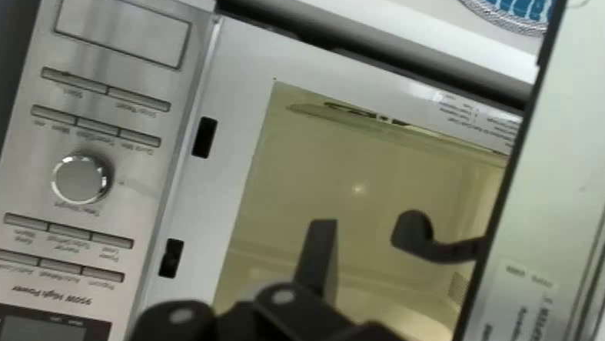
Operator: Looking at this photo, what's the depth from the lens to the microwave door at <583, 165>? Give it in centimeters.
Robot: 14.4
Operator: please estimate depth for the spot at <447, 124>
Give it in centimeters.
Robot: 40.7
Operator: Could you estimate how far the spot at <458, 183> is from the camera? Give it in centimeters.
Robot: 75.3
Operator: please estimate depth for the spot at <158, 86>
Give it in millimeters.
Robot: 337
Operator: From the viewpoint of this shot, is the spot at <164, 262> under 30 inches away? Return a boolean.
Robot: True
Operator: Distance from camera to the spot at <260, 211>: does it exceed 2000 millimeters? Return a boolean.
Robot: False
